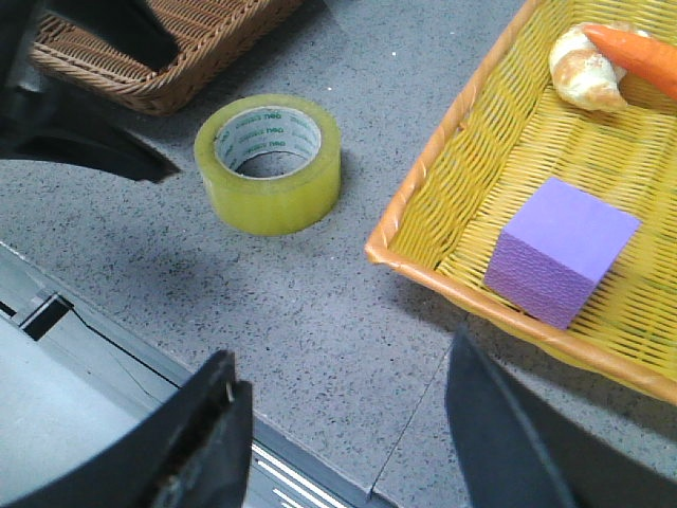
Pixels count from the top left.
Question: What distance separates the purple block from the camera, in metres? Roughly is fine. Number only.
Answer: 0.30

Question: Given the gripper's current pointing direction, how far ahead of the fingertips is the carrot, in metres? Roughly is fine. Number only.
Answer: 0.34

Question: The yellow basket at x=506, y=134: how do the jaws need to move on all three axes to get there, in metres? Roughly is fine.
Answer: 0.13 to the right, 0.00 up, 0.34 forward

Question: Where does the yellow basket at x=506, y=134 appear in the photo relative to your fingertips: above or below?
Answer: above

